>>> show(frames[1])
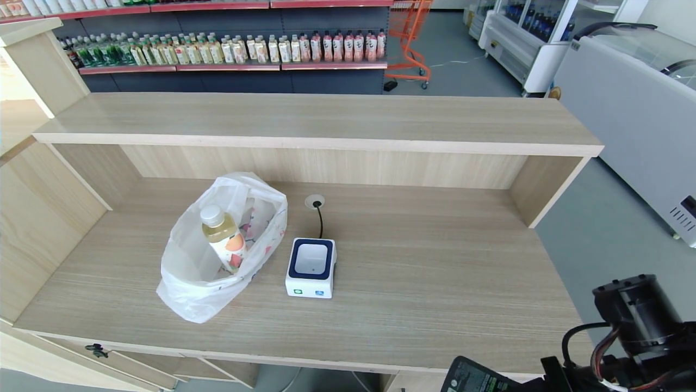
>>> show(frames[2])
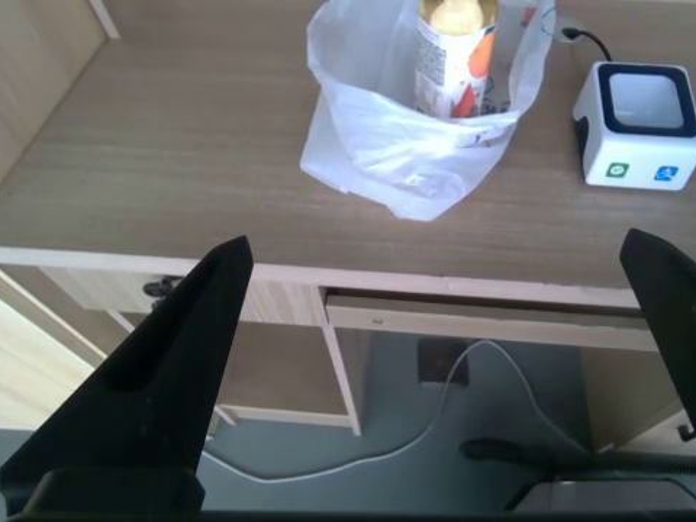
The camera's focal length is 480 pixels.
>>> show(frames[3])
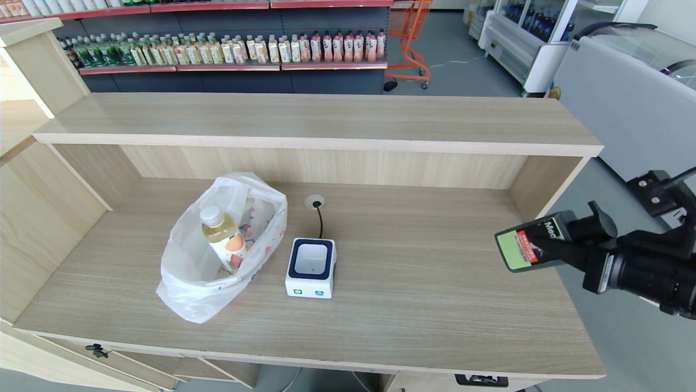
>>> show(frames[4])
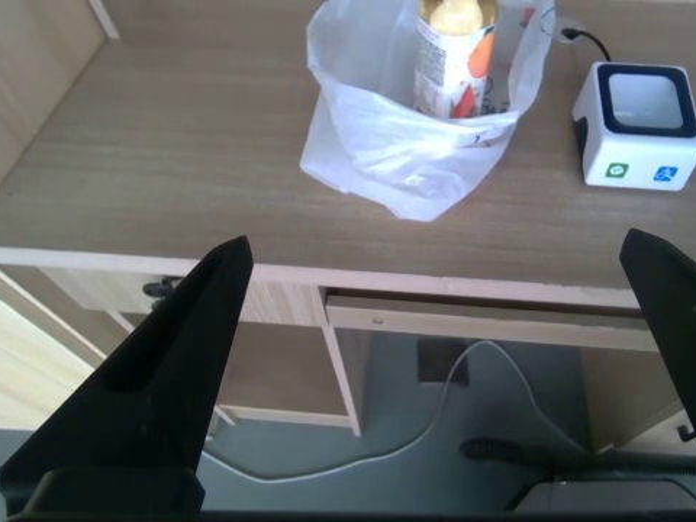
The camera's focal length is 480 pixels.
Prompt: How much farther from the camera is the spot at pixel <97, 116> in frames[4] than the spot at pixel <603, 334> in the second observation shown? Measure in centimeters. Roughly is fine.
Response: 8cm

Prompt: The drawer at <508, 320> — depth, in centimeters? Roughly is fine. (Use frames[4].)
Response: 46cm

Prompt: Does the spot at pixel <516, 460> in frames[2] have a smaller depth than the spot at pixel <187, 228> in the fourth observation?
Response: No

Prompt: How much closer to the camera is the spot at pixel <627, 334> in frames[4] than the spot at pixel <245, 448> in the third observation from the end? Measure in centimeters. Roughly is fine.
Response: 54cm

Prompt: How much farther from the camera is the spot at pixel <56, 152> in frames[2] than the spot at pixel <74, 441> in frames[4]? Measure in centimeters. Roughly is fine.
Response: 43cm

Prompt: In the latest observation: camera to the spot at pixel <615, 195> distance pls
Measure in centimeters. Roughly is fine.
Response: 43cm

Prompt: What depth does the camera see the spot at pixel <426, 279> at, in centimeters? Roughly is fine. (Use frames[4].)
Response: 40cm

